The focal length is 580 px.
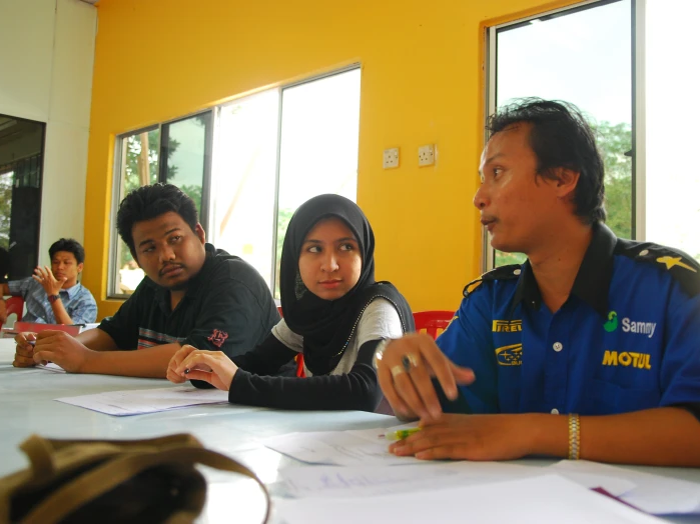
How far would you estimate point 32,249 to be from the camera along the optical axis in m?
5.68

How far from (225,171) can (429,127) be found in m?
2.23

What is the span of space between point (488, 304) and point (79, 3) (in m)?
6.32

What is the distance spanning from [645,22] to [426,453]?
255 centimetres

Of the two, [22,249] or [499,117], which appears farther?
[22,249]

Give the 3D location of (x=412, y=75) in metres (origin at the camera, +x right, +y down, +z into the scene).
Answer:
(0.35, -1.06, 3.29)

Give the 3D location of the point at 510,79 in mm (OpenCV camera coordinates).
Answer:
(841, -959, 3023)

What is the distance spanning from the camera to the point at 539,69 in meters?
2.95

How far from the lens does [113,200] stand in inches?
233

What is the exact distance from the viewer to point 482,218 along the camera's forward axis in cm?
129

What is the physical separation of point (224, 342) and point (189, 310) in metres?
0.34

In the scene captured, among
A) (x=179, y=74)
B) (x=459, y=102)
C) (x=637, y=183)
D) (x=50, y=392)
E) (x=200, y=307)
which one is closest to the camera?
(x=50, y=392)

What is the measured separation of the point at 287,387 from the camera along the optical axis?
4.00 feet

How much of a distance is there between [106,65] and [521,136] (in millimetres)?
5800

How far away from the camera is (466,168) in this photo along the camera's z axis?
301cm

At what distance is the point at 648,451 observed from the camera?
31.4 inches

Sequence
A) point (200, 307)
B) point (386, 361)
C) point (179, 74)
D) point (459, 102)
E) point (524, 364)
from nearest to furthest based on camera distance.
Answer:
point (386, 361), point (524, 364), point (200, 307), point (459, 102), point (179, 74)

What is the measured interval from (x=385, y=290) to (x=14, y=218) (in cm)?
524

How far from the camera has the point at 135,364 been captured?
167 cm

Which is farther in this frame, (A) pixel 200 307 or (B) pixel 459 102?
(B) pixel 459 102

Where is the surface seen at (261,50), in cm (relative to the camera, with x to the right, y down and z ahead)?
(-64, -155, 425)

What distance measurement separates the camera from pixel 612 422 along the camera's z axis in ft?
2.69

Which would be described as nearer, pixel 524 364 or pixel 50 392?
pixel 524 364
